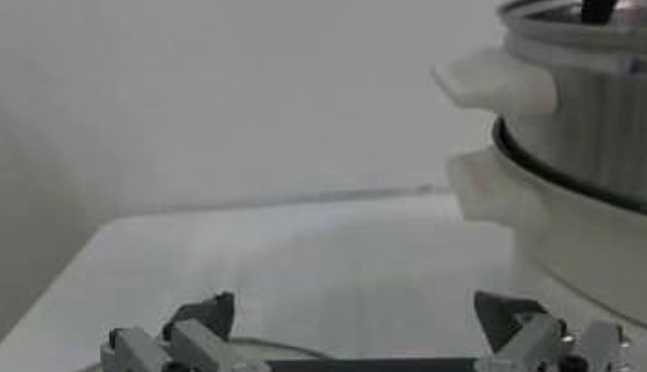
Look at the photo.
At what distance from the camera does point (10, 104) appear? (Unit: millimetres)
659
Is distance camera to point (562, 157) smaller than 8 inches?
no
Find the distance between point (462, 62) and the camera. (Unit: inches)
12.7
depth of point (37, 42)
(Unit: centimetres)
63.2
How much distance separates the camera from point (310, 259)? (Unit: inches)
21.6
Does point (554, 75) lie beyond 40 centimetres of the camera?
no
